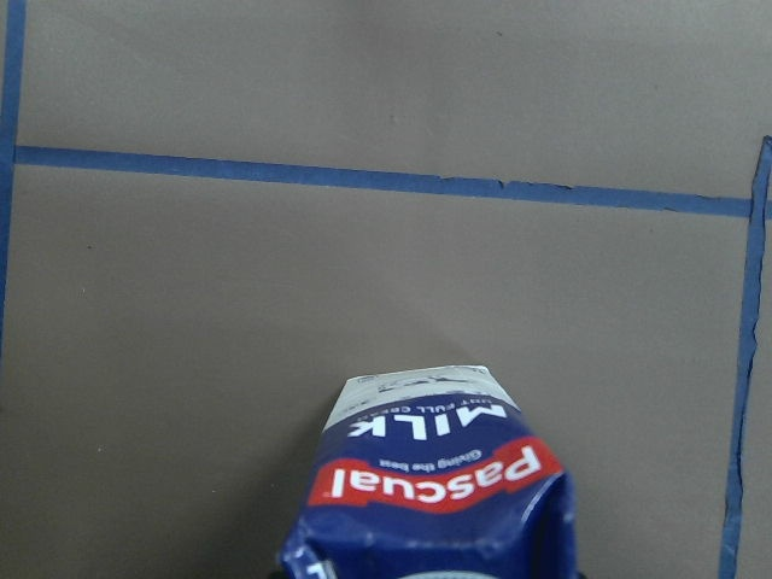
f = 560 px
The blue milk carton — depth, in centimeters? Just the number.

14.0

